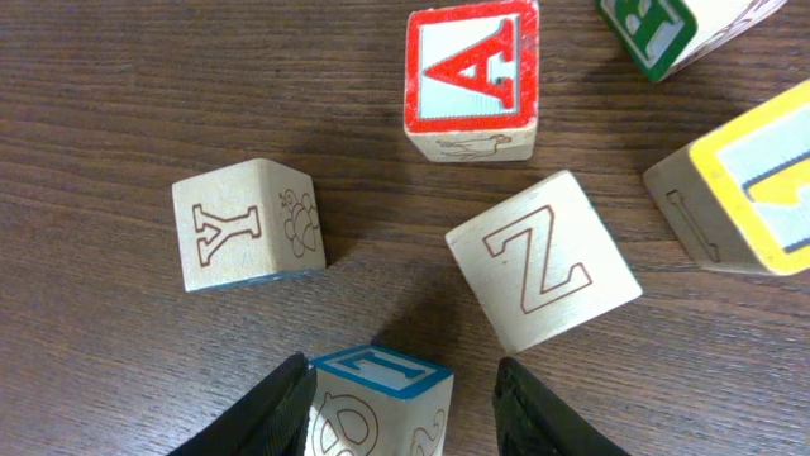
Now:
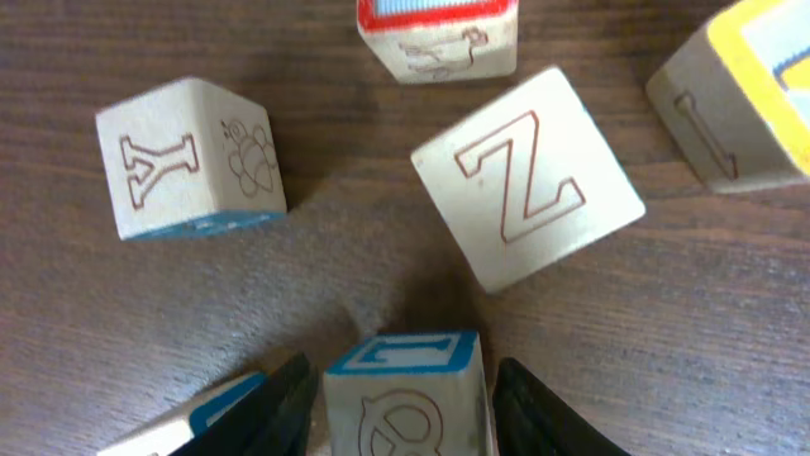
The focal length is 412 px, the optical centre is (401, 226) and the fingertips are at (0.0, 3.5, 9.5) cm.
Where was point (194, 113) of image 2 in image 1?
[259, 188]
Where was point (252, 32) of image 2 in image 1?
[302, 109]
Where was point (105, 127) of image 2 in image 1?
[180, 194]
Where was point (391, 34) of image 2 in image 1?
[432, 135]
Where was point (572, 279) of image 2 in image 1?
[579, 339]
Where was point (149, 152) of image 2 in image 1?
[218, 219]
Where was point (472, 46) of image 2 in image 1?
[497, 143]
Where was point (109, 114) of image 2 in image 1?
[184, 183]
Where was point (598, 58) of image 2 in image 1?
[602, 149]
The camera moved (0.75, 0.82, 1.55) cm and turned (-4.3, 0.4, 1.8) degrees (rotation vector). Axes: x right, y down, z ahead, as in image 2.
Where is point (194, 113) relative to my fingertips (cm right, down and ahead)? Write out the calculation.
Same point in image 1: (259, 188)
Lens distortion: small
With the camera's turn undone = (259, 188) rotated by (4.3, -0.4, -1.8) degrees = (253, 161)
Disparity in x = 253 - 194 = 59 px
Pixels from centre = 253 - 401 = -148 px
Depth = (focal length * move right - pixels from centre * move ahead) / disparity = (412 * 0.75 - (-148) * 1.55) / 59 = (309 - (-229.4)) / 59 = 538.4 / 59 = 9.1 cm
Right of the camera = (x - centre x) * depth / focal length = (194 - 401) * 9.1 / 412 = -4.6 cm
Down from the camera = (y - centre y) * depth / focal length = (113 - 226) * 9.1 / 412 = -2.5 cm
Offset = (right, down, depth) - fingertips = (-4.6, -2.5, 9.1) - (0.0, 3.5, 9.5) = (-4.6, -6.0, -0.4) cm
Would the fingertips close on that exact spot? no
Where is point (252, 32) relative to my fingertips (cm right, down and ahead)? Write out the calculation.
Same point in image 1: (302, 109)
Lens distortion: small
With the camera's turn undone = (302, 109) rotated by (4.3, -0.4, -1.8) degrees = (292, 78)
Disparity in y = 78 - 32 = 46 px
Pixels from centre = 78 - 226 = -148 px
Depth = (focal length * move down - pixels from centre * move ahead) / disparity = (412 * 0.82 - (-148) * 1.55) / 46 = (337.84 - (-229.4)) / 46 = 567.24 / 46 = 12.3 cm
Right of the camera = (x - centre x) * depth / focal length = (252 - 401) * 12.3 / 412 = -4.4 cm
Down from the camera = (y - centre y) * depth / focal length = (32 - 226) * 12.3 / 412 = -5.8 cm
Offset = (right, down, depth) - fingertips = (-4.4, -5.8, 12.3) - (0.0, 3.5, 9.5) = (-4.4, -9.3, 2.8) cm
Would the fingertips close on that exact spot? no
